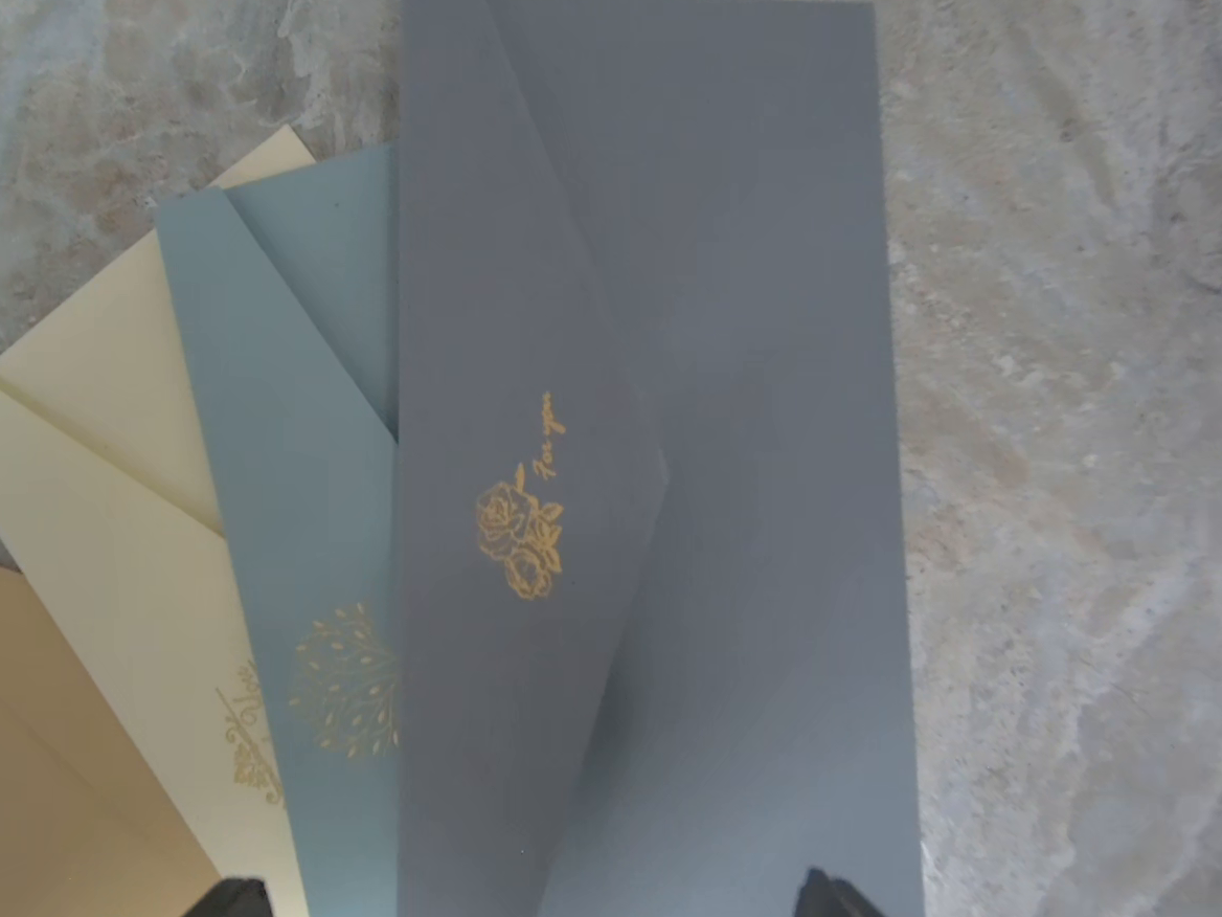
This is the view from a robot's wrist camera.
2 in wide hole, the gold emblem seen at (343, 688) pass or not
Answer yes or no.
Yes.
